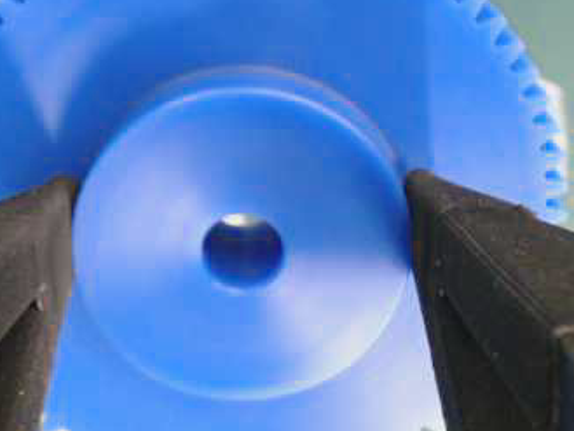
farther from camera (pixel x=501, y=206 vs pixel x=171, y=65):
Pixel x=171, y=65.
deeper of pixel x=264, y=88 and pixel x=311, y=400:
Pixel x=311, y=400.
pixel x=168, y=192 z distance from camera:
6.3 inches.
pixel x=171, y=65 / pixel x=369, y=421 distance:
2.6 inches.
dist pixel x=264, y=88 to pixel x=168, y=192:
0.8 inches.
